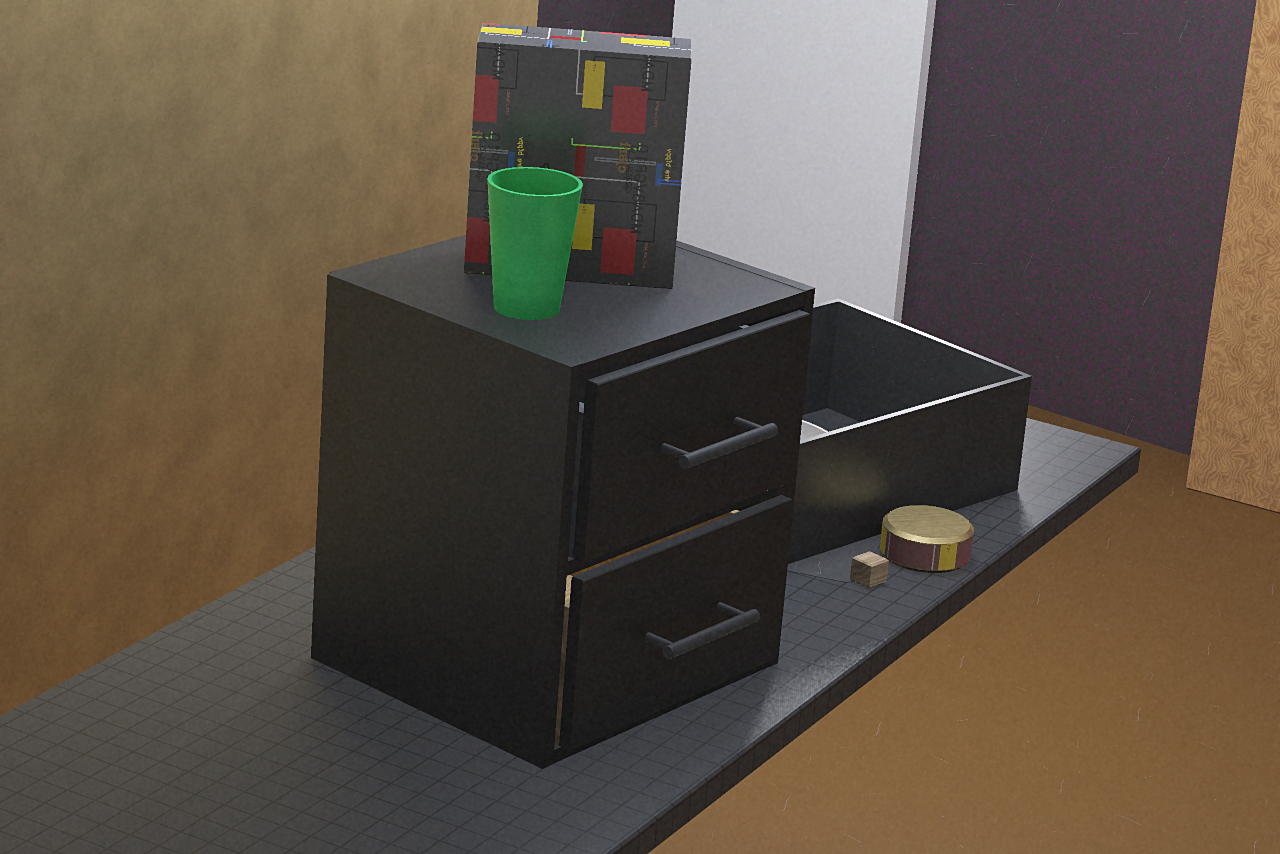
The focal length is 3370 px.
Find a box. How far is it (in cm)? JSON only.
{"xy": [589, 135], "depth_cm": 269.4}
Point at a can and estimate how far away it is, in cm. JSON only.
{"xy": [926, 539], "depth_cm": 308.6}
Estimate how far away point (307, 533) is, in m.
3.515
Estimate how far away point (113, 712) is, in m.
2.714
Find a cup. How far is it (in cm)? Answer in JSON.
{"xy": [531, 238], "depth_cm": 261.4}
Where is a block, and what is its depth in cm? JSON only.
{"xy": [869, 569], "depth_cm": 304.8}
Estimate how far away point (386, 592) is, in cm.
275.3
